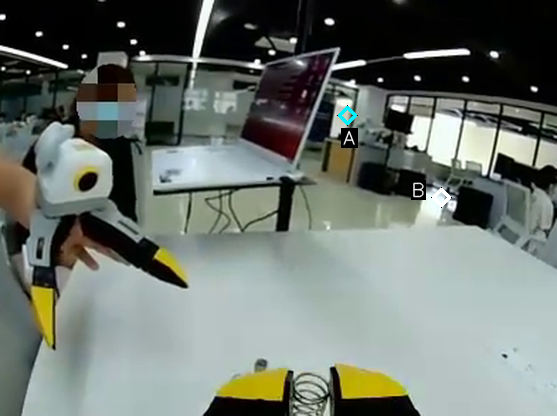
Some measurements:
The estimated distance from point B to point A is 2.4 m.
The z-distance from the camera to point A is 5.4 m.
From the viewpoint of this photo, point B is 5.1 m away.
